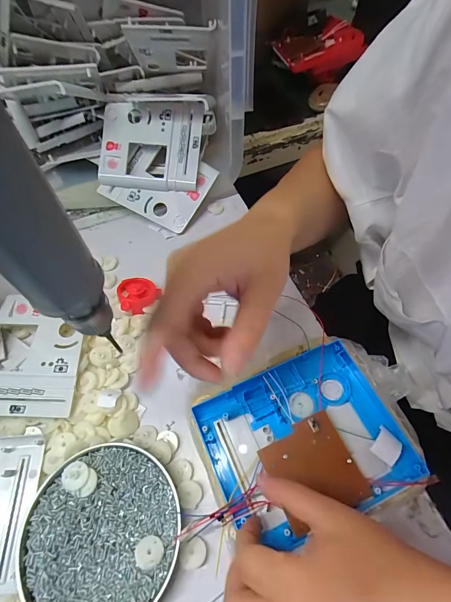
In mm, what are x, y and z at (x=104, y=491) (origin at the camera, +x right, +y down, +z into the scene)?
(-111, 174, 293)

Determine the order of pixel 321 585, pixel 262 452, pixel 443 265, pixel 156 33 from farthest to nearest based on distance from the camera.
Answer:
pixel 156 33 > pixel 262 452 > pixel 443 265 > pixel 321 585

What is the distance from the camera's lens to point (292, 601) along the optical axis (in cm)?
17.7

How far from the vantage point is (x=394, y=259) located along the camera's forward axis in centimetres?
30.3

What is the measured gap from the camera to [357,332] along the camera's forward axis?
19.14 inches

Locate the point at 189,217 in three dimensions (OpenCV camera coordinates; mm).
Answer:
(-53, -124, 476)

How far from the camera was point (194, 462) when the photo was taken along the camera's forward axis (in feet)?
1.039

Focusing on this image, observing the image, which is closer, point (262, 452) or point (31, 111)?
point (262, 452)

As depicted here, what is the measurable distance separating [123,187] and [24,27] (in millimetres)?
305

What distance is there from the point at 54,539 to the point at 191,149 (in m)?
0.470

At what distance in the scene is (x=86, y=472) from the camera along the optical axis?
0.293 metres

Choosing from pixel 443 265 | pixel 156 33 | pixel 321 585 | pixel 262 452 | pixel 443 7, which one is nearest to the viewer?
pixel 321 585

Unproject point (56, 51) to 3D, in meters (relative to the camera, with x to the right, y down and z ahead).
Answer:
(-0.250, -0.369, 0.473)

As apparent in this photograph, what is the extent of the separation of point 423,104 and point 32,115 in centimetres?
51.5

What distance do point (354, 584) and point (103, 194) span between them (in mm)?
508

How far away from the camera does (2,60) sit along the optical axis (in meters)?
0.454

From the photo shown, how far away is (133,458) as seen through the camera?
30.3 cm

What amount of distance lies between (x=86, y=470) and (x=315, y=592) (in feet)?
0.700

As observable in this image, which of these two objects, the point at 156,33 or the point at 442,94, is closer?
the point at 442,94

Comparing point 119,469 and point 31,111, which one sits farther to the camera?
point 31,111

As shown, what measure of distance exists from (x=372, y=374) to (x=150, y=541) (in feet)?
0.829

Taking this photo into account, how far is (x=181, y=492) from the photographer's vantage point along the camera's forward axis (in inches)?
11.65

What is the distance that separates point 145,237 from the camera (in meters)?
0.477
